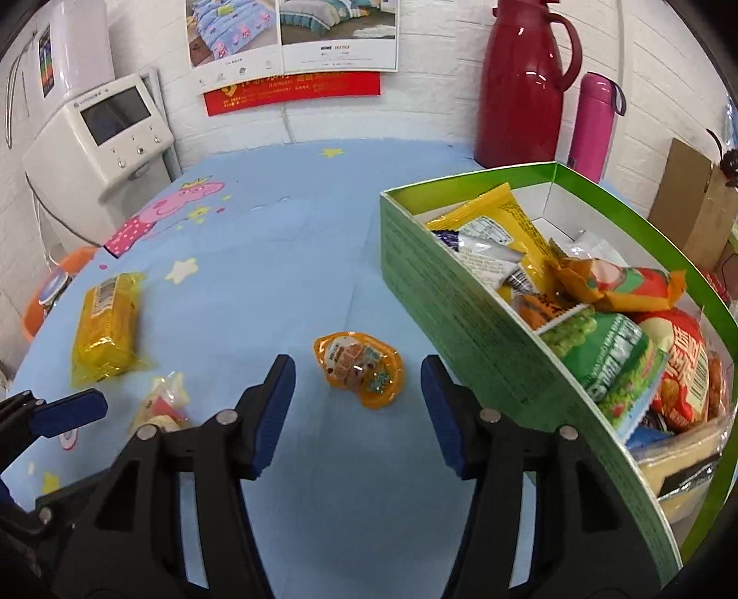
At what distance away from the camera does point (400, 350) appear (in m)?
0.160

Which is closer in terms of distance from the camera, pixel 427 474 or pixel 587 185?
pixel 427 474

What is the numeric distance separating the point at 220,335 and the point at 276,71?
458 mm

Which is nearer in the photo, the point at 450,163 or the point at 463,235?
the point at 463,235

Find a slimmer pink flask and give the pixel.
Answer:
(593, 125)

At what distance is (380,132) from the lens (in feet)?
1.507

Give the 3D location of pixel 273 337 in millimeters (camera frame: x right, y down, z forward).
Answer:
(-53, 31, 175)

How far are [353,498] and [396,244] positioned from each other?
0.446 ft

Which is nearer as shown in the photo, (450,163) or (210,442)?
(210,442)

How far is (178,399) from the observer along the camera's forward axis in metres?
0.144

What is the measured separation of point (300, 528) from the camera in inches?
3.73

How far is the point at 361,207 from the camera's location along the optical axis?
0.934ft

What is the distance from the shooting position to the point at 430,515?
0.096 meters

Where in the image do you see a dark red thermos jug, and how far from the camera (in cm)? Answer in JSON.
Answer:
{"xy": [521, 83], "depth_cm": 25.3}

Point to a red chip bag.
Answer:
(682,368)

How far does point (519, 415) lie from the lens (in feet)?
0.314

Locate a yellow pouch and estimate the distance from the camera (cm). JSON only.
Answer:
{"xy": [493, 221], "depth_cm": 16.9}

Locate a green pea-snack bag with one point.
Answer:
(608,358)

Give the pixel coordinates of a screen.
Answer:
(106, 134)

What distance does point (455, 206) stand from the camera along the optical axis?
18.9 cm

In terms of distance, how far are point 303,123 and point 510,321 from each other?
0.521 meters

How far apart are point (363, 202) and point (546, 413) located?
0.261m

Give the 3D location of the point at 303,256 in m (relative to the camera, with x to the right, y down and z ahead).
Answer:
(-0.044, -0.028, 0.233)
